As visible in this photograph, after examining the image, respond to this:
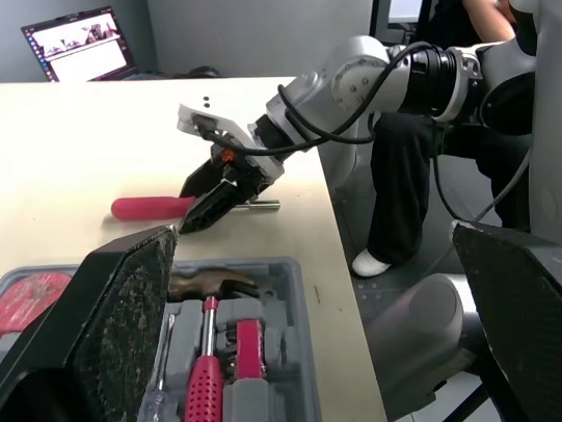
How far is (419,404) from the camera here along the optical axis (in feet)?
1.529

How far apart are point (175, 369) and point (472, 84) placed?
0.316m

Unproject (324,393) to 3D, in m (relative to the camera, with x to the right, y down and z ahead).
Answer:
(0.028, 0.119, 0.271)

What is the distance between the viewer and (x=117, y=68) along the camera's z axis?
1.239 m

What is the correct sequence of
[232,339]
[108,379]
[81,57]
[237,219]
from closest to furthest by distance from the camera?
[108,379], [232,339], [237,219], [81,57]

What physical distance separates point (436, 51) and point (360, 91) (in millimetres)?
75

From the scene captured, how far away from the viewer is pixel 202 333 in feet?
0.959

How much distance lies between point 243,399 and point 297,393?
3.4cm

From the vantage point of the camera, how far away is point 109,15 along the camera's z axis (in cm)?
117.7

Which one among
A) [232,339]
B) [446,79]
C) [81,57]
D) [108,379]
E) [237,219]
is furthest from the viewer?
[81,57]

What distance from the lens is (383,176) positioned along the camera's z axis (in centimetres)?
111.0

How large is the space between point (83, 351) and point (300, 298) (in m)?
0.263

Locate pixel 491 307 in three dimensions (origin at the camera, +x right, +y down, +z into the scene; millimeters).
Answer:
(46, 21, 89)

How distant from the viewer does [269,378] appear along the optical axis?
0.263m

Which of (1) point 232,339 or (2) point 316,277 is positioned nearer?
(1) point 232,339

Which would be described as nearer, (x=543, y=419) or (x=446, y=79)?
(x=543, y=419)

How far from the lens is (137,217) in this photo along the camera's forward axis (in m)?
0.415

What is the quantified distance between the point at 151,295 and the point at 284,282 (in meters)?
0.252

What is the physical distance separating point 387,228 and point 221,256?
2.926 feet

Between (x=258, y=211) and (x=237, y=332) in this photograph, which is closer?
(x=237, y=332)

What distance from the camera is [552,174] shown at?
0.236 m

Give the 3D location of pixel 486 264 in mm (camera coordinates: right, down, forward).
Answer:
(46, 12, 91)

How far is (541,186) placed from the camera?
25.0 centimetres
